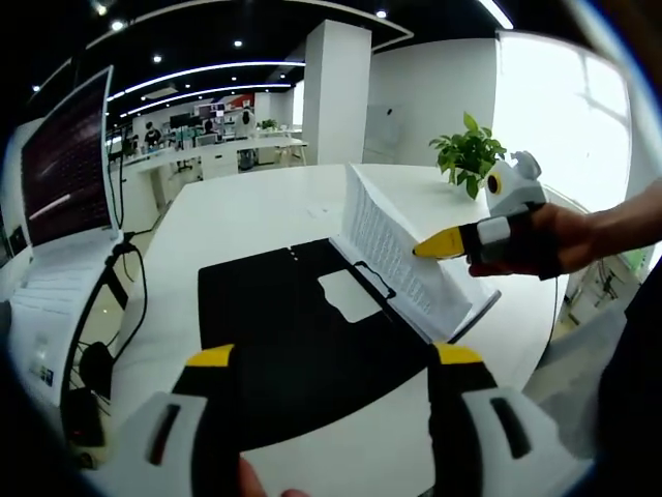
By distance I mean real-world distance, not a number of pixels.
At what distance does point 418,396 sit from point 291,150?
5294 millimetres

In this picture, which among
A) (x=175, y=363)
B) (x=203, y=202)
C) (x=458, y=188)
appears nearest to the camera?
(x=175, y=363)

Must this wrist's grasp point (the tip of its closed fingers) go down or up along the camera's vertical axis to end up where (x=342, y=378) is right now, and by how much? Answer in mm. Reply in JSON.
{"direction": "down", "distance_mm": 89}

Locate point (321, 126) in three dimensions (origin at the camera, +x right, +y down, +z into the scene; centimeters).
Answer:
(-16.3, -159.4, 254.8)

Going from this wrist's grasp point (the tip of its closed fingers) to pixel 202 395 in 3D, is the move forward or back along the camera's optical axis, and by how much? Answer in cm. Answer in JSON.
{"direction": "back", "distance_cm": 6.2}

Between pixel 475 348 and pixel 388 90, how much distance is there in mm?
3744

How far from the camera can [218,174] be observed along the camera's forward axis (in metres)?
1.981

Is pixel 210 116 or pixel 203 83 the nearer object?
pixel 210 116

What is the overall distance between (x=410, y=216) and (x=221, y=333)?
0.549 meters

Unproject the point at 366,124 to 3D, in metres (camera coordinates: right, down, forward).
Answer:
(0.588, -2.193, 3.403)

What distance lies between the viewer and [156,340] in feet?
0.706

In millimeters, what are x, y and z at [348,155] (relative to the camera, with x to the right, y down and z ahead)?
(211, -1347, 2978)

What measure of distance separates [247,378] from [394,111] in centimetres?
360.7

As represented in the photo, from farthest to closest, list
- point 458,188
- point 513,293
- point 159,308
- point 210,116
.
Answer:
point 210,116 → point 458,188 → point 513,293 → point 159,308

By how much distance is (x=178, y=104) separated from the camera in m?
4.268

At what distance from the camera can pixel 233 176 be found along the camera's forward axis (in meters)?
0.920

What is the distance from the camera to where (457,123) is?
6.763ft

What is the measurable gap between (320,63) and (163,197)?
9.196 feet

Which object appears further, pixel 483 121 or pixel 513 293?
pixel 483 121

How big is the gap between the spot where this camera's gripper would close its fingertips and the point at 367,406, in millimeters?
135

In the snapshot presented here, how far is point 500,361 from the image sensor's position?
0.698 ft

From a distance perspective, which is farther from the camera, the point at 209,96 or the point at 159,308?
the point at 209,96

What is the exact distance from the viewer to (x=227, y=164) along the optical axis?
1967 millimetres

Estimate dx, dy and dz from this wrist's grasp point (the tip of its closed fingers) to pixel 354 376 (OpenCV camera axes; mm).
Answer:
(20, 88, 103)

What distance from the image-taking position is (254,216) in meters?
0.548

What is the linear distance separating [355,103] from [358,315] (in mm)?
3090

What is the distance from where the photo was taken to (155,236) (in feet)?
1.465
